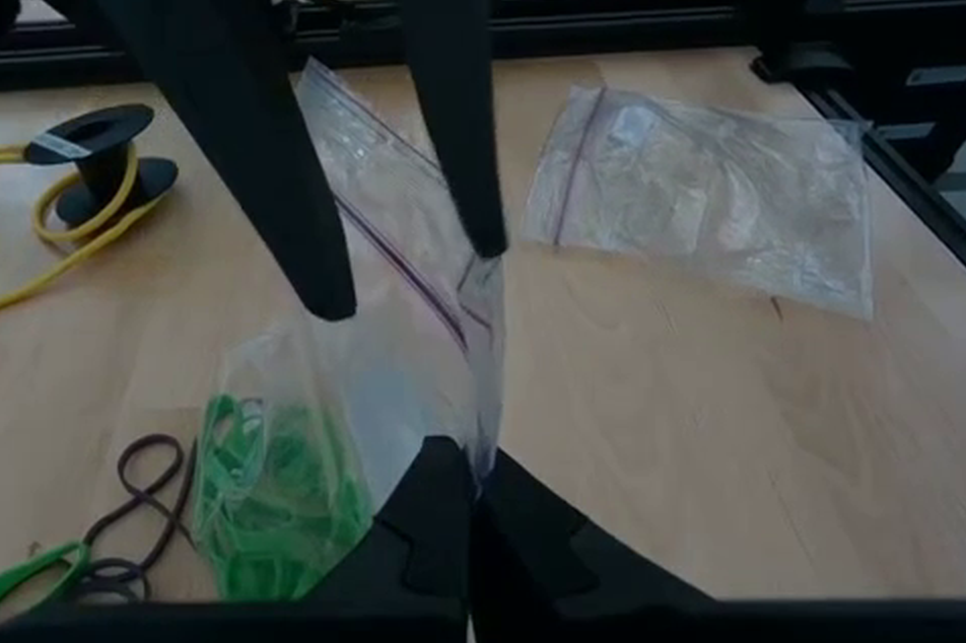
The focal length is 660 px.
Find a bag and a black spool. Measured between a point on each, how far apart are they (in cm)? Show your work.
Bag: at (713, 191), depth ≈ 33.9 cm
Black spool: at (86, 143), depth ≈ 32.4 cm
Offset across the image ≈ 31.9 cm
Depth offset = 33.9 - 32.4 = 1.5 cm
Straight-line distance = sqrt(offset across the image^2 + depth offset^2) = sqrt(31.9^2 + 1.5^2) = 31.9 cm
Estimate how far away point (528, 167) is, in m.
0.36
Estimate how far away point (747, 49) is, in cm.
45.1
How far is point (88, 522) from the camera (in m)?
0.23
